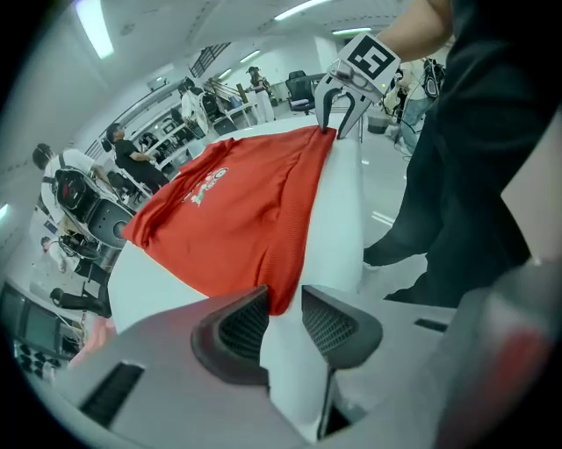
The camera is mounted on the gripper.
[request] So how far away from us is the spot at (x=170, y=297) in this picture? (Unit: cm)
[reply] ~14 centimeters
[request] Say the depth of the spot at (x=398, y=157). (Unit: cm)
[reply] ~126 centimeters
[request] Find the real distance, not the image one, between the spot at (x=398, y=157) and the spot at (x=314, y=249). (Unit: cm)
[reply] ~200 centimeters
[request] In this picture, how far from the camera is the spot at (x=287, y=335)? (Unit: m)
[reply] ~0.09 meters
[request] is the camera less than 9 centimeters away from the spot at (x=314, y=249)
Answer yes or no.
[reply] no
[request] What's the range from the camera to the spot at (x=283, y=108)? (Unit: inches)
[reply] ~148 inches
